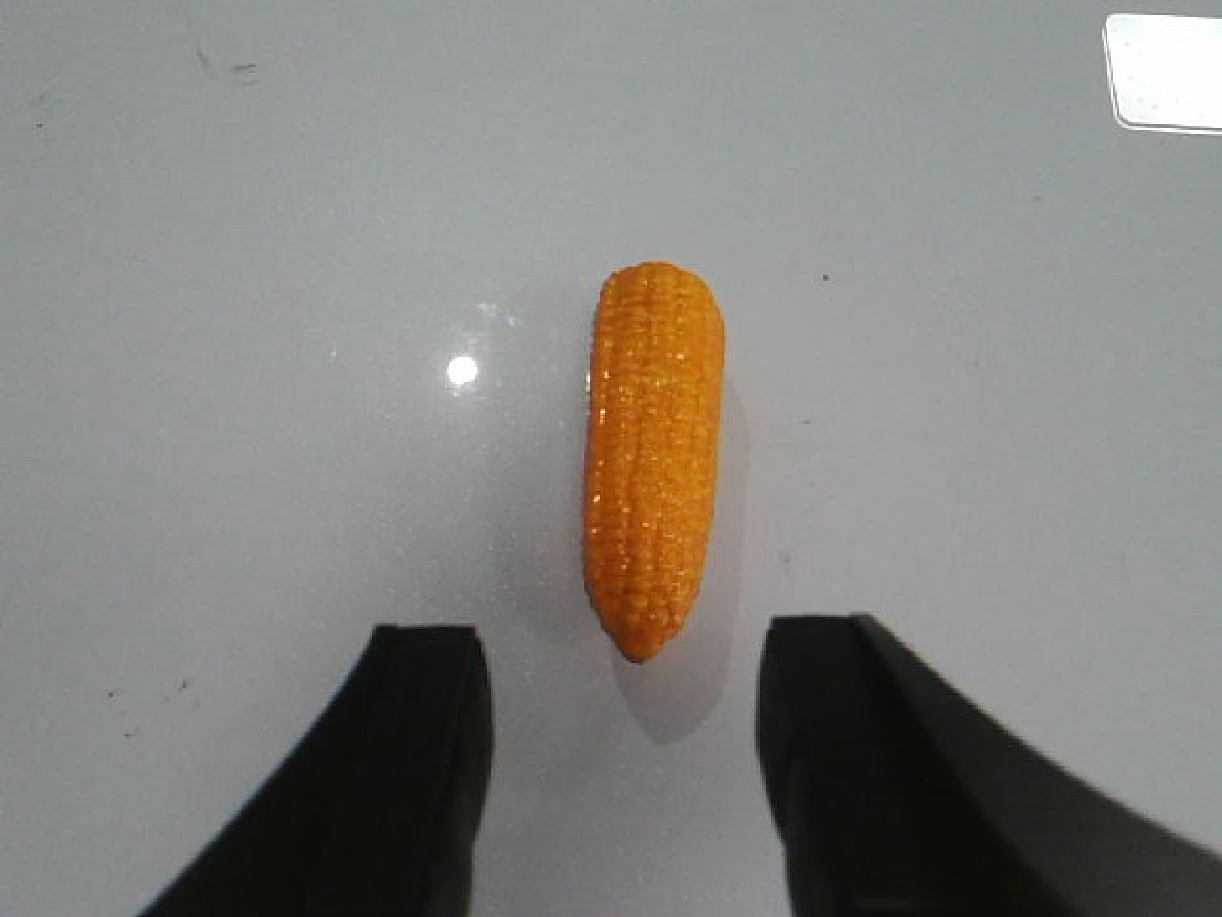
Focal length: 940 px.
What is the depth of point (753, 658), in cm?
30.1
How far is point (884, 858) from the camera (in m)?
0.08
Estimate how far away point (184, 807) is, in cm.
28.7
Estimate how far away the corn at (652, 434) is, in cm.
31.4
